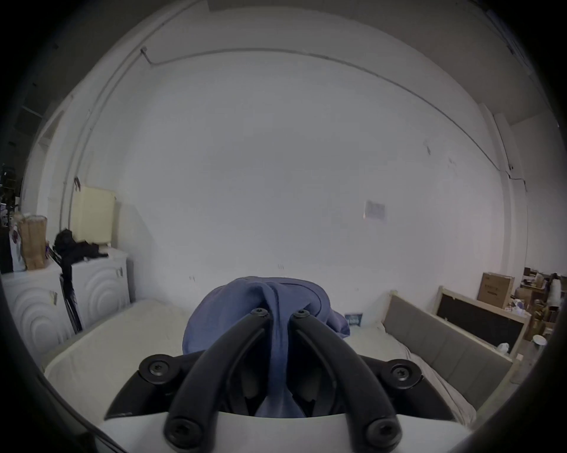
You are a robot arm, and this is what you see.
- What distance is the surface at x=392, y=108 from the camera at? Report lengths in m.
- 1.22 metres
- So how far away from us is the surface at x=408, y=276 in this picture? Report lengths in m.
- 1.20 metres
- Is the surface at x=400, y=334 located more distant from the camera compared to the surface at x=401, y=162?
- no
